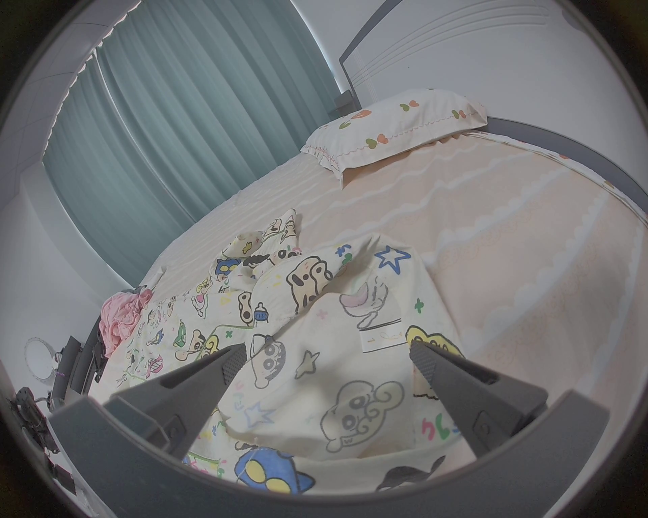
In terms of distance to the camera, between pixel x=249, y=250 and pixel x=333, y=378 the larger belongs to pixel x=249, y=250.
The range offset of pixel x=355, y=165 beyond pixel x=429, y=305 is eight inches.
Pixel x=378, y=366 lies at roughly four inches from the camera.
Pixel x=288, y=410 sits three inches from the camera.
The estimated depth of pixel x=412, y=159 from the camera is eleven inches.
